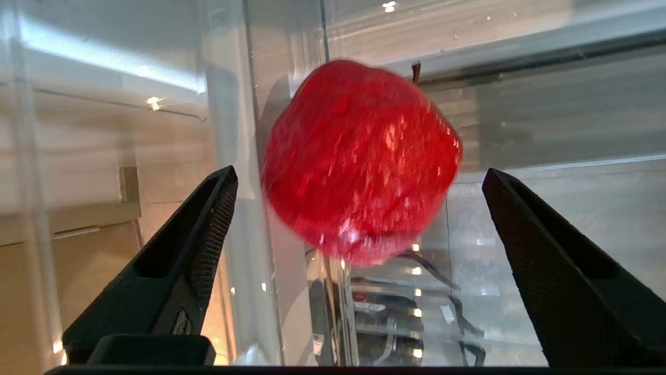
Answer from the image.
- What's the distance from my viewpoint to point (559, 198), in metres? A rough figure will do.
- 0.20 m
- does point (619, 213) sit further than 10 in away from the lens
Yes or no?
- no
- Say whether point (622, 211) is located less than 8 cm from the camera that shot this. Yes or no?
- no
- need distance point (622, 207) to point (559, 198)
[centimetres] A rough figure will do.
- 3 cm
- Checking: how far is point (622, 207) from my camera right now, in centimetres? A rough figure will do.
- 19 cm
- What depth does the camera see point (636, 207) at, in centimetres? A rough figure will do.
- 19 cm
